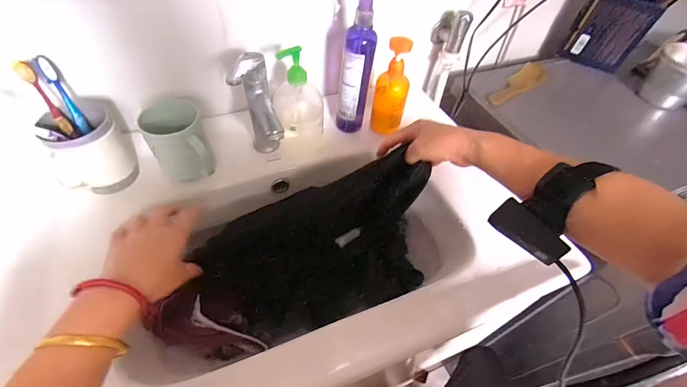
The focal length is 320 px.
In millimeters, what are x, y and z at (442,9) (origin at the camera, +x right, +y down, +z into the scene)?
(188, -346, 603)

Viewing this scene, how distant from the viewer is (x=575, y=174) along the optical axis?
29.2cm

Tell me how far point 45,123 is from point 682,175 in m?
1.025

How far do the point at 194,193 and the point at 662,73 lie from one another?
0.882 m

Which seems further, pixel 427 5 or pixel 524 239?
pixel 427 5

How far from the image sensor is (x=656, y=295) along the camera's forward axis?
0.741 ft

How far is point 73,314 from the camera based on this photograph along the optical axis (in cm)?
26.5

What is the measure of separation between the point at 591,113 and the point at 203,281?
0.874 metres

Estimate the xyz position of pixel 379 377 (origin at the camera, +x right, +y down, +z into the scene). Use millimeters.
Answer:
(116, 590, 1025)

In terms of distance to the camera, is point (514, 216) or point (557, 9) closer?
point (514, 216)

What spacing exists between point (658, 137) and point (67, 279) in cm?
101.3

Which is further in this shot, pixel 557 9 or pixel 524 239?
pixel 557 9

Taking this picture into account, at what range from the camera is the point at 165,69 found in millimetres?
493

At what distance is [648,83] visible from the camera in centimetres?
65.1

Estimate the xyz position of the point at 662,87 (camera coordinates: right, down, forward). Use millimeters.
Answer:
(617, -206, 619)

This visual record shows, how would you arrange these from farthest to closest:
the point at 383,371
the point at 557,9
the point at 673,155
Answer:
1. the point at 383,371
2. the point at 557,9
3. the point at 673,155

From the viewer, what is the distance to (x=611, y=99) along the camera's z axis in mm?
679

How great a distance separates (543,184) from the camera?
0.305 meters

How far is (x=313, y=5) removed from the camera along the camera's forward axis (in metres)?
0.514

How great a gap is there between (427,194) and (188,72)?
1.418ft

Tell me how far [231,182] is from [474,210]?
15.24 inches

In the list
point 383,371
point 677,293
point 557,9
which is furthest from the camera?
point 383,371

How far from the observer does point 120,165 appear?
47.1 cm
